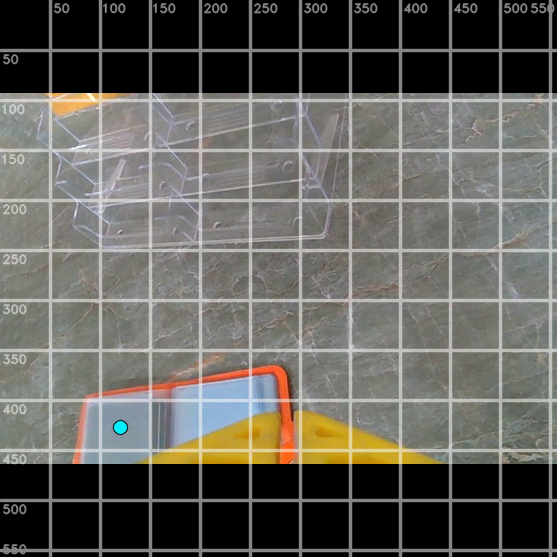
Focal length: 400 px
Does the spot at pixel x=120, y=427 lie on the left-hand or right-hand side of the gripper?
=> left
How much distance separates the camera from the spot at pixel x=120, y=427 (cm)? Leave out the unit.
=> 23.8
